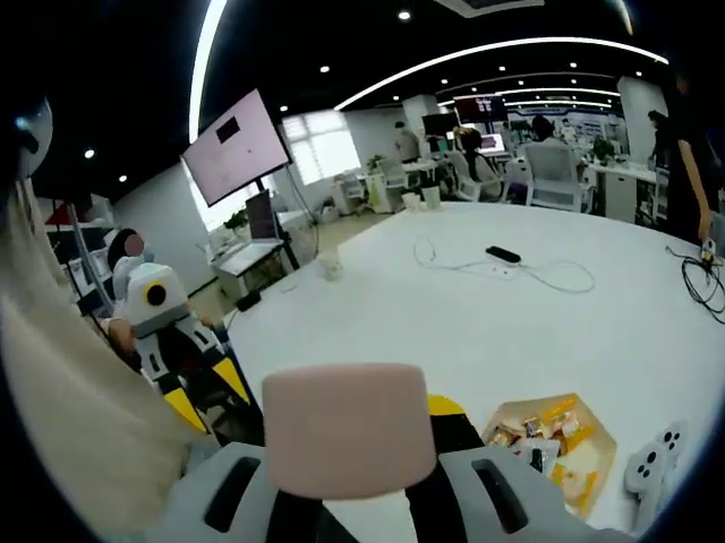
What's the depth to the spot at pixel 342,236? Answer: Its depth is about 369.8 centimetres.
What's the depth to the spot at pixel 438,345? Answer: Its depth is about 41.1 centimetres.
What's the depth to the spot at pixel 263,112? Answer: Its depth is about 65.1 centimetres.
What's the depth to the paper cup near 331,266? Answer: Its depth is about 74.8 centimetres.
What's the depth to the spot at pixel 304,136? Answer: Its depth is about 440.5 centimetres.
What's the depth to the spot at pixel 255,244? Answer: Its depth is about 115.1 centimetres.
